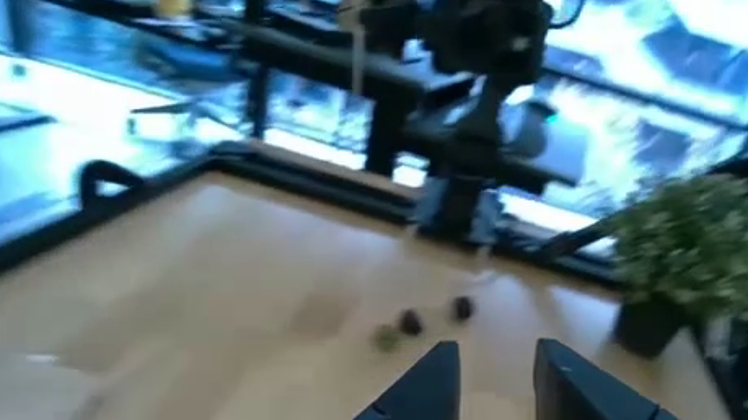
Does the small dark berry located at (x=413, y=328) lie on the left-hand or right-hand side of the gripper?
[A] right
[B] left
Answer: B
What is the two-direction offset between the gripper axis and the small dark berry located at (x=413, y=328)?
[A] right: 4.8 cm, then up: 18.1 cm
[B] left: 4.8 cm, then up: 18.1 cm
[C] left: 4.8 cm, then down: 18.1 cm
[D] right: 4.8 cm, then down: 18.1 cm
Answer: C
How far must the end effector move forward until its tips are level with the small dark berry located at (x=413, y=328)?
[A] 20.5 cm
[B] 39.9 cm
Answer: B
